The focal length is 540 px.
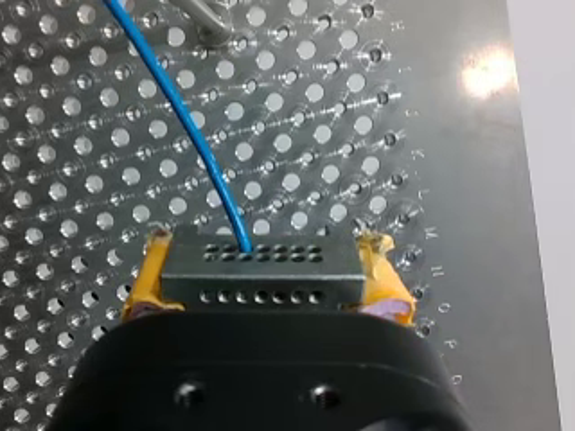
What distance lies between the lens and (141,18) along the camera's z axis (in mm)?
289

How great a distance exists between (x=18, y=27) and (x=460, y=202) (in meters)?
0.257

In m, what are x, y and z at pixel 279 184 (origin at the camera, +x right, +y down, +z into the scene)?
(-0.005, -0.017, 0.301)

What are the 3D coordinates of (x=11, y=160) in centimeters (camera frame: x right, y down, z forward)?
(-15.6, -3.1, 30.3)

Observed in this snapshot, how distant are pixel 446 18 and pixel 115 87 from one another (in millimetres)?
177

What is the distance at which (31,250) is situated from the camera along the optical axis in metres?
0.312

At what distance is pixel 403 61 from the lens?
0.286 m

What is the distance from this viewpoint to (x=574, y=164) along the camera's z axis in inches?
11.99

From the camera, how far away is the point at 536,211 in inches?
12.06

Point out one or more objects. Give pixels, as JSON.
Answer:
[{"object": "grey connector", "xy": [259, 273]}, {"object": "blue cable", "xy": [187, 126]}]

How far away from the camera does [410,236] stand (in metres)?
0.301

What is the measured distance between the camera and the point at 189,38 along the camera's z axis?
0.950 ft

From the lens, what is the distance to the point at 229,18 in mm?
285

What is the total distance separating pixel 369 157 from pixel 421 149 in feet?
0.090
